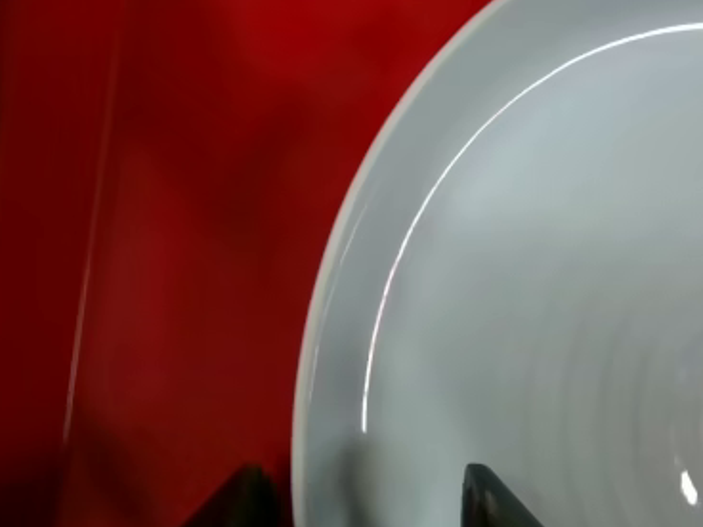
* **the spot at [213, 304] depth from viewpoint:** 10.9 cm
* **estimated depth of the spot at [545, 449]:** 11.0 cm
* **the spot at [209, 142] depth estimate:** 11.3 cm
* **depth reading for the spot at [79, 60]:** 10.9 cm
* **distance from camera to the spot at [243, 421]:** 10.6 cm
* **camera-to-spot at [637, 134] distance:** 11.8 cm
* **depth to the spot at [652, 325]:** 11.5 cm
